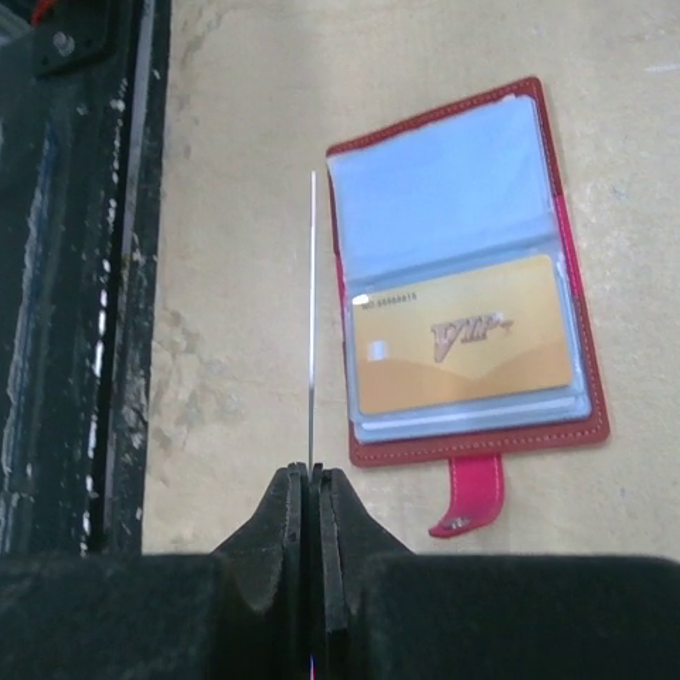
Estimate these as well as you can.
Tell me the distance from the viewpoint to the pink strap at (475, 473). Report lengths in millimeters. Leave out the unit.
245
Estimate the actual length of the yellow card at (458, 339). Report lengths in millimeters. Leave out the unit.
84
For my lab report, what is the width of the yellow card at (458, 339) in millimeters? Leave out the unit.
53
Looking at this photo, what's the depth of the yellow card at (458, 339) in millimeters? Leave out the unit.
251
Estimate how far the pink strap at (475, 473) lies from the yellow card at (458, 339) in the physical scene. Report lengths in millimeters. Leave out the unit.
54
